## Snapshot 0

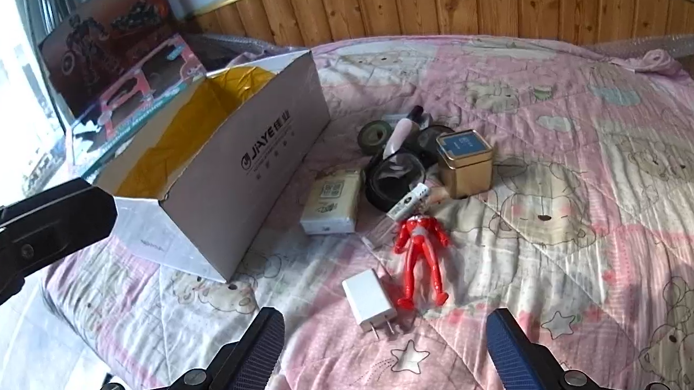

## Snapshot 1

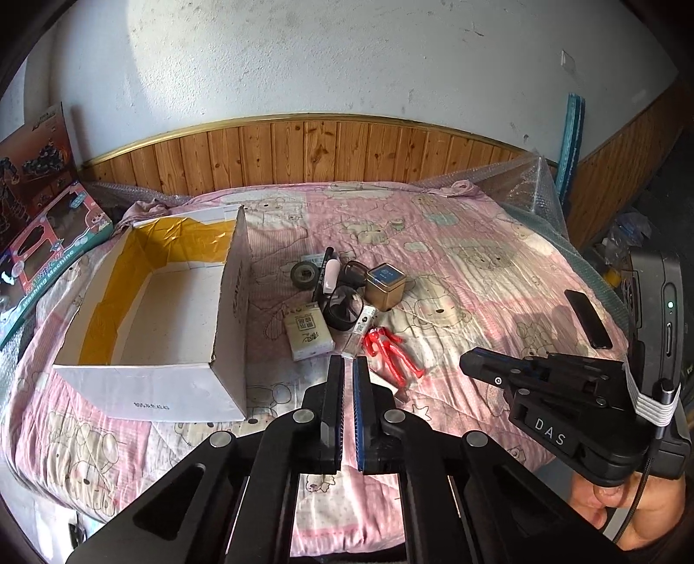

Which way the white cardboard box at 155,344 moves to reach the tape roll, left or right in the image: right.
